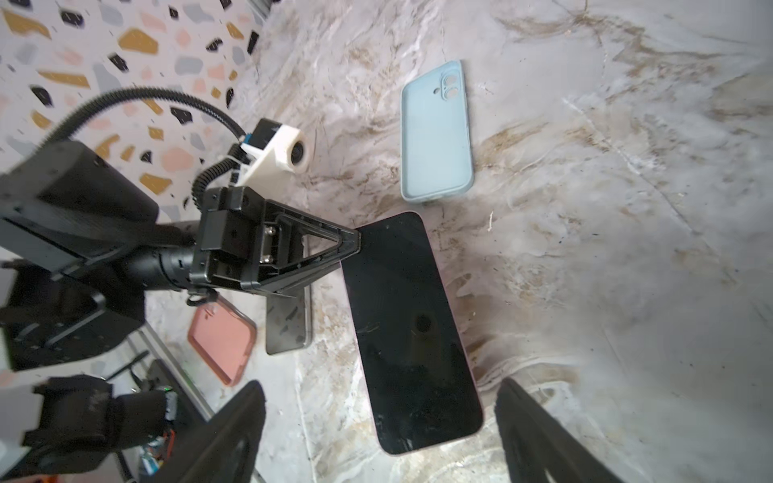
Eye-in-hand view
shallower of the light blue phone case @ (437, 134) and the salmon case @ (221, 335): the light blue phone case
